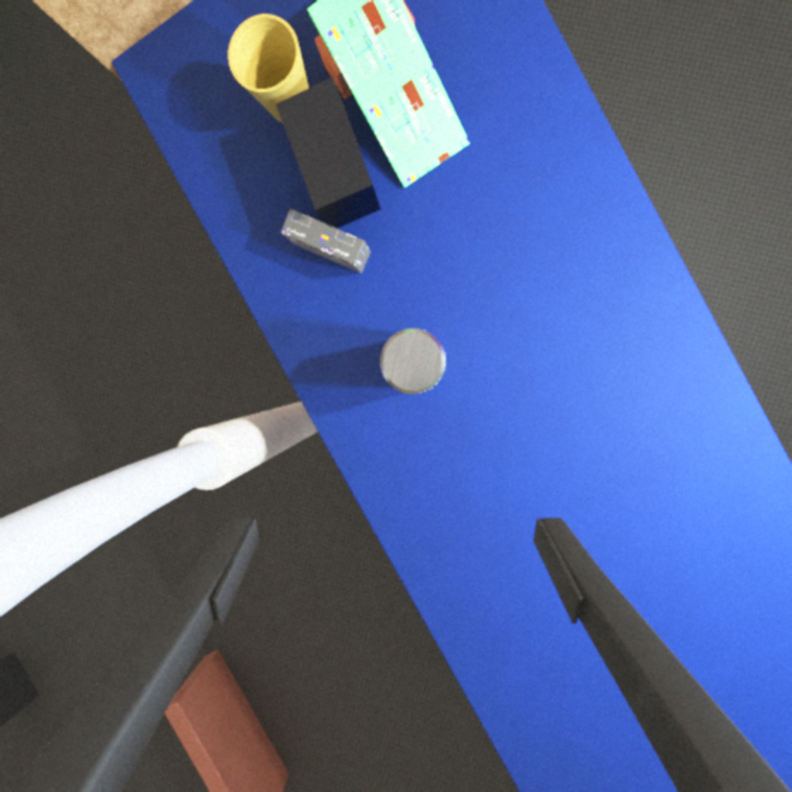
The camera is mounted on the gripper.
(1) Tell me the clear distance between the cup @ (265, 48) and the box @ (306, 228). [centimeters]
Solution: 12.5 cm
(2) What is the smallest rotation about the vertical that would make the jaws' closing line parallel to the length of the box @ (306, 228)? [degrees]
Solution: 24 degrees
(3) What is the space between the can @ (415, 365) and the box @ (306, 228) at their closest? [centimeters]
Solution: 10.8 cm
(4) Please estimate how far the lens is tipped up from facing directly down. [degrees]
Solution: 7 degrees
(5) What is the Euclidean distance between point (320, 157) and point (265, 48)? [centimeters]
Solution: 16.7 cm
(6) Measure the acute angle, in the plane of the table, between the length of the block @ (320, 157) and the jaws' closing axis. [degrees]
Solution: 69 degrees
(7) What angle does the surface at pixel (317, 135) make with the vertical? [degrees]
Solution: 90 degrees
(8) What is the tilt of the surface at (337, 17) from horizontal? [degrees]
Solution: 17 degrees
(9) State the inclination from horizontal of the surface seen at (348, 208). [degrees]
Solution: 90 degrees
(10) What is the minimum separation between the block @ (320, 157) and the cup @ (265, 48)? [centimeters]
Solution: 1.0 cm
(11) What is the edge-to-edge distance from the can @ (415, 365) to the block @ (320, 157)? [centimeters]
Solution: 17.5 cm
